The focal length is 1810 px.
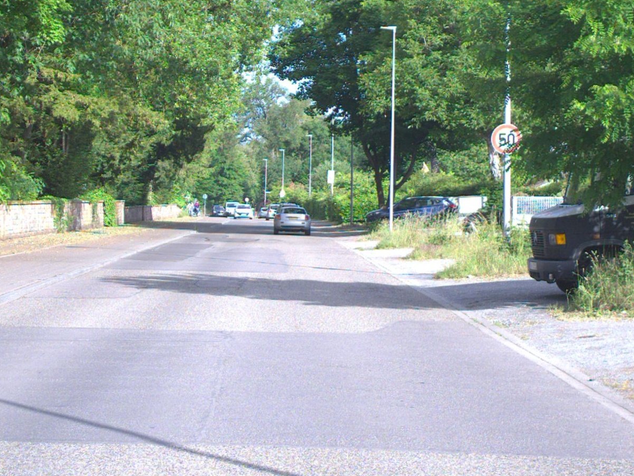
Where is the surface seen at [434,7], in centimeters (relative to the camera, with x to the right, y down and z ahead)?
(478, -933, 7426)

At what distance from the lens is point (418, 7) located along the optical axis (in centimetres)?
7608

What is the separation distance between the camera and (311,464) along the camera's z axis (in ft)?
33.3

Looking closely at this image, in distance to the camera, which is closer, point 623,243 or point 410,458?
point 410,458

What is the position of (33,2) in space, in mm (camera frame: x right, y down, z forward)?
(-6382, -5255, 40721)

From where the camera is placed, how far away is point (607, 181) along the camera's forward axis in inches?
944

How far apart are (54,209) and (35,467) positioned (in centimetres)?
5591

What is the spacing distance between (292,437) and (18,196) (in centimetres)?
4542

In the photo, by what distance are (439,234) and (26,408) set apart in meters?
35.7

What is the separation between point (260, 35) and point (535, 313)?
42223 millimetres

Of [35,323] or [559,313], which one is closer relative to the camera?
[35,323]

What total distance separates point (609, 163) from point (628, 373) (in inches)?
331

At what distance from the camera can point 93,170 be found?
7798cm

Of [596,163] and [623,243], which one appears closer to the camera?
[596,163]

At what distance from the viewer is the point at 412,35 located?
75.2m

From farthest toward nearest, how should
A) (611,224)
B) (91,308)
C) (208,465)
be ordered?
(611,224)
(91,308)
(208,465)

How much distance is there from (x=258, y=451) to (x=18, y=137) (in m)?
47.3

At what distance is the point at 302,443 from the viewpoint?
11.1 m

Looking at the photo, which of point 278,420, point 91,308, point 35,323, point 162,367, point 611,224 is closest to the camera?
point 278,420

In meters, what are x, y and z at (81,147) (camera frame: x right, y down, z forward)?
(-10.09, -3.87, 77.71)

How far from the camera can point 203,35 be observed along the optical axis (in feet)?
197

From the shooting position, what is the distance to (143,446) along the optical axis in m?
10.8

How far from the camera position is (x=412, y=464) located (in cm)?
1024
